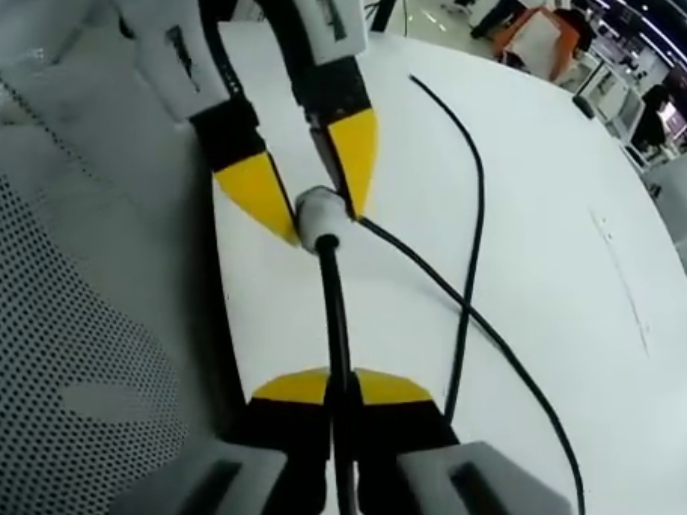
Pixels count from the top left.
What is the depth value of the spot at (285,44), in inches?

Roughly 4.0 inches from the viewpoint.

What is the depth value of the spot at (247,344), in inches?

Roughly 8.0 inches from the viewpoint.

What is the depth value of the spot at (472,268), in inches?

Roughly 11.2 inches from the viewpoint.

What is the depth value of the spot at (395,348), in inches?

Roughly 9.1 inches from the viewpoint.

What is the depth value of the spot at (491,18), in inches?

Roughly 107.4 inches from the viewpoint.

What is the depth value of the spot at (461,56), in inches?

Roughly 22.2 inches from the viewpoint.

